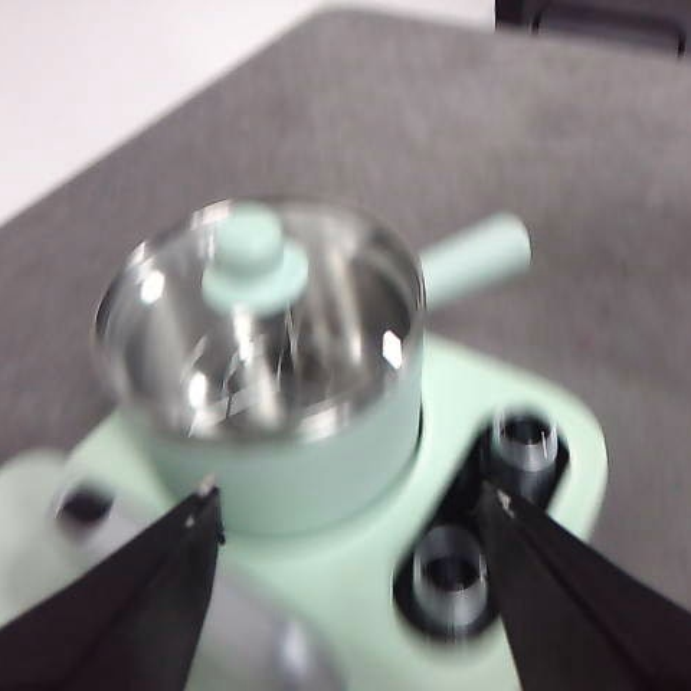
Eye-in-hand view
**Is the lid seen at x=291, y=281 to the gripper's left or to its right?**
To bring the tool in line with the lid seen at x=291, y=281, nudge it left.

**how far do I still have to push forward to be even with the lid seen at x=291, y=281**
Counting only the direction the gripper points, the lid seen at x=291, y=281 is ahead of the jaw tips by 180 mm.

